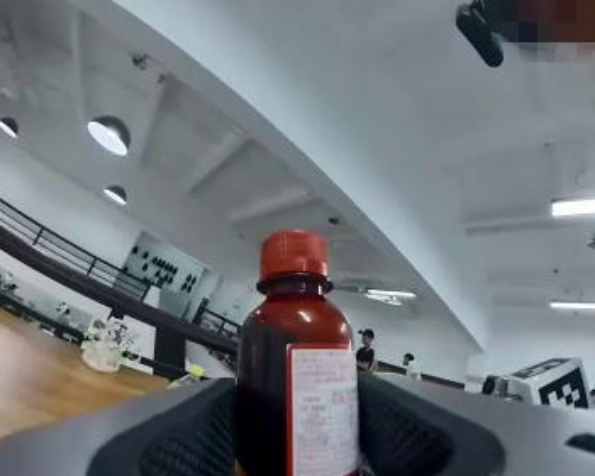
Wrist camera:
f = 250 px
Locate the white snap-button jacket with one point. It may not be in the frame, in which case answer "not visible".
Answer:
not visible
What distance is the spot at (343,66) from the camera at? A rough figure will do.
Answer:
1.9 metres
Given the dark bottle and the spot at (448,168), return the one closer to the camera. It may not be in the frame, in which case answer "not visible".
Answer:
the dark bottle
